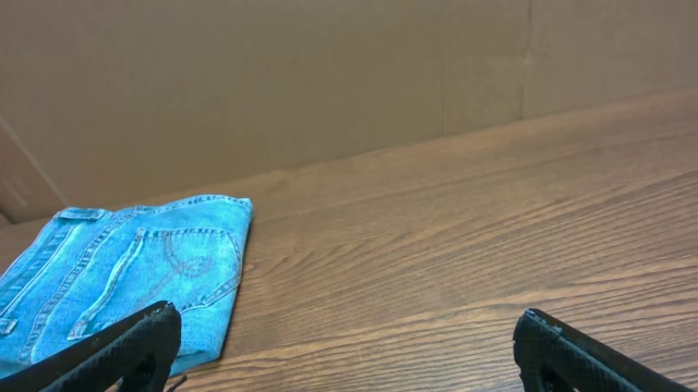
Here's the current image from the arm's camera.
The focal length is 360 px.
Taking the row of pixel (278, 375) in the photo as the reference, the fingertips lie above it.
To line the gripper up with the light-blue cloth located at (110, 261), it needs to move 25.0 centimetres to the left.
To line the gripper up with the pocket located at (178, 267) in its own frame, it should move 17.3 centimetres to the left and 14.9 centimetres down.
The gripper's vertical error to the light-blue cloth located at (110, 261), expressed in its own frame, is 15.1 centimetres down.
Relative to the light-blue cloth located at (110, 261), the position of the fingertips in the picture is lower.
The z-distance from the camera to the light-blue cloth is 36.8 centimetres.
